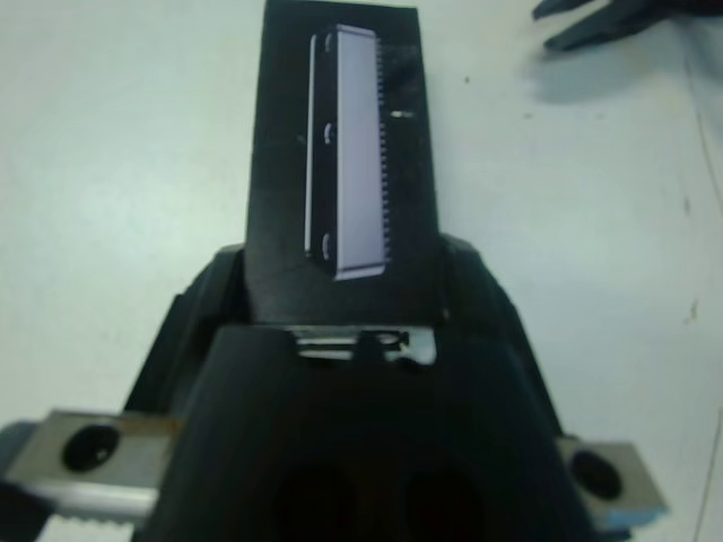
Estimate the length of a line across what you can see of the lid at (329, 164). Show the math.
Physical span ~ 5.4 cm
Edge pixels: (253, 164), (430, 164)
Span in pixels = 430 - 253 = 177 px
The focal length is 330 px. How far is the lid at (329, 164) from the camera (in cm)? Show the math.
Distance from the camera = focal length * physical span / span in pixels = 330 * 5.4 / 177 = 10.1 cm
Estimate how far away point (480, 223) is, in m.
0.142
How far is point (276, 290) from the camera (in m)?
0.091
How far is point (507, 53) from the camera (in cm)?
15.0
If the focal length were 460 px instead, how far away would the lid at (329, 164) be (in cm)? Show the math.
Distance from the camera = focal length * physical span / span in pixels = 460 * 5.4 / 177 = 14.0 cm
